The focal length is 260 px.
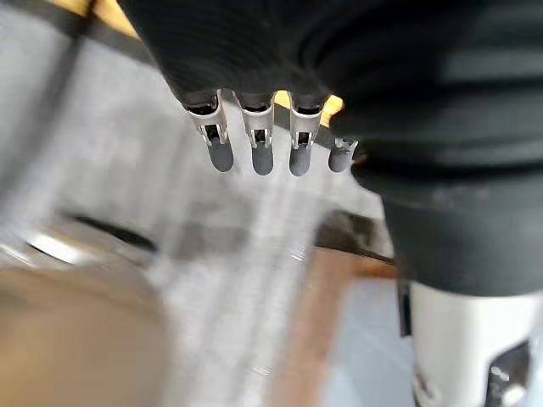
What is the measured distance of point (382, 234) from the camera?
0.699m

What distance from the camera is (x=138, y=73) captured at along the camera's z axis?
479 mm

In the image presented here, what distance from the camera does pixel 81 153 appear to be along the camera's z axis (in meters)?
0.449

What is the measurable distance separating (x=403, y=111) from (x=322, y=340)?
540 mm

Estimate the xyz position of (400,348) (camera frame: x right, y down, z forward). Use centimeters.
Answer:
(16.3, 18.3, 34.4)

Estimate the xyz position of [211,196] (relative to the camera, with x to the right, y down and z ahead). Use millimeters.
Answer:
(-141, -33, 531)

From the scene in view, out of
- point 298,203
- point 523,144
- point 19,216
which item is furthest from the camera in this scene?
point 298,203

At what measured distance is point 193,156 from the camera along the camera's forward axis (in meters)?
0.516

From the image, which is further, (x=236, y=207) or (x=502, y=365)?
(x=236, y=207)

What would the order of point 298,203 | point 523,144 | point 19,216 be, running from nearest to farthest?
point 523,144
point 19,216
point 298,203

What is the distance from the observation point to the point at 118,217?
1.544 feet

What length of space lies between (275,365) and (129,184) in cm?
50.2

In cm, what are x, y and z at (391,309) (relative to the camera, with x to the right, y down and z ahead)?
(16.6, 14.3, 37.7)

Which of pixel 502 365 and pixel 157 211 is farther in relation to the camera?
pixel 157 211

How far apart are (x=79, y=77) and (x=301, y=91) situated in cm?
53.8

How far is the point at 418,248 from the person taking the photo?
0.061 m

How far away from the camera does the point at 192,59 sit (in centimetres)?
8.0

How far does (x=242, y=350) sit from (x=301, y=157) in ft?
1.706

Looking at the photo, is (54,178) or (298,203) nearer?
(54,178)

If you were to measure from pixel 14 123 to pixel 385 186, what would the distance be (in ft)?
1.970

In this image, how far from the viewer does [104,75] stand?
1.508 ft

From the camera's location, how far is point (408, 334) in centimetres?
7.5

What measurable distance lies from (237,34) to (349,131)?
0.039 metres
